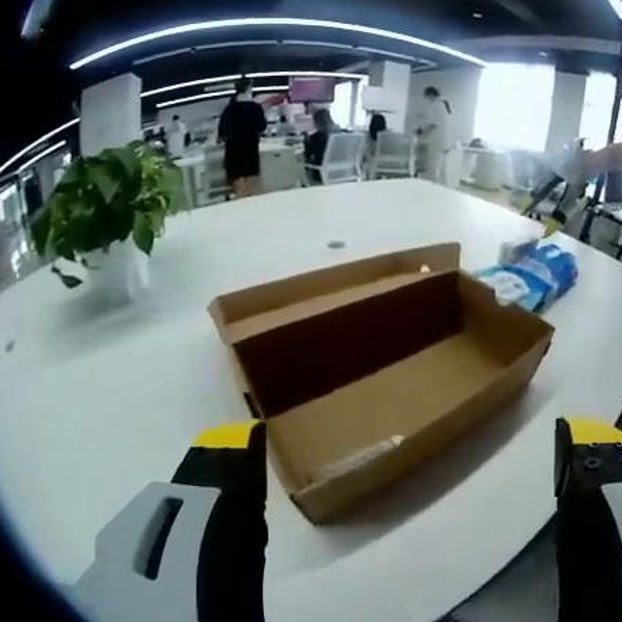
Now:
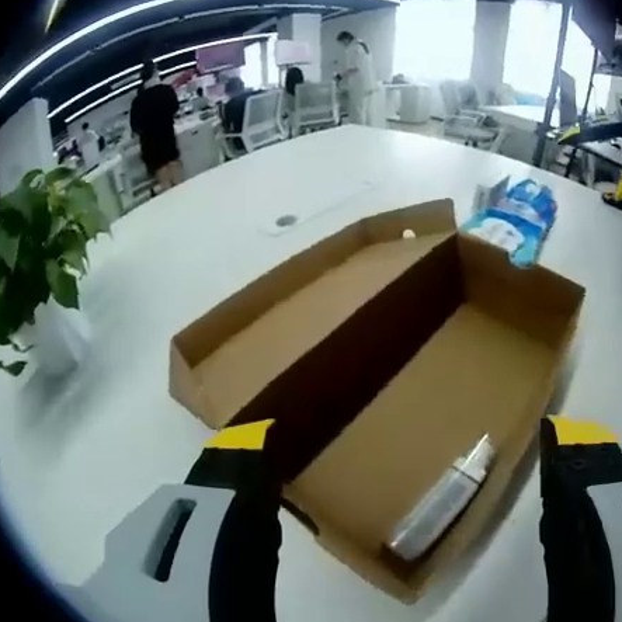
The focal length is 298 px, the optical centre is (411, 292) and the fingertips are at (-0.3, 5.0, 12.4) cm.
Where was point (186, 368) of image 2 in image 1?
[221, 320]
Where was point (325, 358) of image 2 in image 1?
[320, 329]
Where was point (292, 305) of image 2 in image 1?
[314, 302]
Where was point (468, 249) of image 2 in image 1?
[464, 285]
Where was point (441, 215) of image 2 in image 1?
[451, 256]
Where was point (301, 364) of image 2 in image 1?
[297, 327]
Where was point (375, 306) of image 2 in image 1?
[367, 306]
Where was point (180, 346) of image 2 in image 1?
[221, 303]
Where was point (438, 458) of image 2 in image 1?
[381, 431]
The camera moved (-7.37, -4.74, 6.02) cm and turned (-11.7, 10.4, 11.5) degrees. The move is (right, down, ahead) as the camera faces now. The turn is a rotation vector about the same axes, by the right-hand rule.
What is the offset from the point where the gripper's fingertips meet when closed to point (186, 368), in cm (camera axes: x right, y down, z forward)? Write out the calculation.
Match in image 1: (221, 320)
Lens distortion: too large to triangulate
Depth ≈ 21.5 cm
Right of the camera ≈ -21.4 cm
Down from the camera ≈ 7.2 cm
Offset = (right, down, depth) - fingertips = (-21.4, 7.2, 21.5) - (-0.3, 5.0, 12.4) = (-21.1, 2.2, 9.1) cm
Would closing now pinch that exact spot? no
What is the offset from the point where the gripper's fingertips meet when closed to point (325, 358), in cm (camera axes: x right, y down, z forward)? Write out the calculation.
Match in image 1: (320, 329)
Lens distortion: small
With the camera's turn undone = (320, 329) rotated by (11.7, -10.4, -11.5) degrees = (262, 293)
Shift in y = 293 - 358 = -65 px
Pixels from centre = 293 - 292 = 1 px
Depth = (focal length * move down - pixels from centre * move ahead) / shift = (298 * (-4.74) - 1 * 6.02) / (-65) = (-1412.52 - 6.02) / (-65) = -1418.54 / (-65) = 21.8 cm
Right of the camera ≈ -6.6 cm
Down from the camera ≈ 5.1 cm
Offset = (right, down, depth) - fingertips = (-6.6, 5.1, 21.8) - (-0.3, 5.0, 12.4) = (-6.3, 0.1, 9.4) cm
Would closing now pinch that exact spot? no
